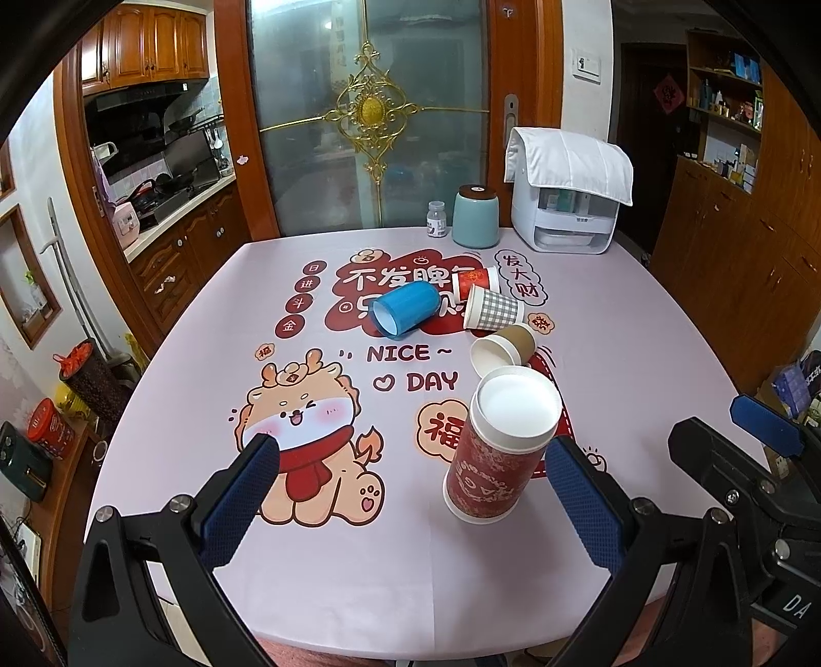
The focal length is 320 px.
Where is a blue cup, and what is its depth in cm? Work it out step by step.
Position in the image: (406, 307)
Edges: (375, 326), (432, 285)
Apparent size = √((432 − 375)² + (326 − 285)²) = 70 px
Actual size ≈ 11.5 cm
Distance = focal length × actual size / apparent size = 320 × 11.5 / 70 = 52.6 cm
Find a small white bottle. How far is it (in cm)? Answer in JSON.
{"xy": [437, 218], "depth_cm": 73.3}
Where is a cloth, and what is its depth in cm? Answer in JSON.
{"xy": [568, 160], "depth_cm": 52.7}
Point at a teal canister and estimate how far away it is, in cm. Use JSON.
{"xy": [477, 202], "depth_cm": 63.6}
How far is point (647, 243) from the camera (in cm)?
212.7
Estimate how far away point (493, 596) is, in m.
0.233
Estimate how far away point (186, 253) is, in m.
1.393
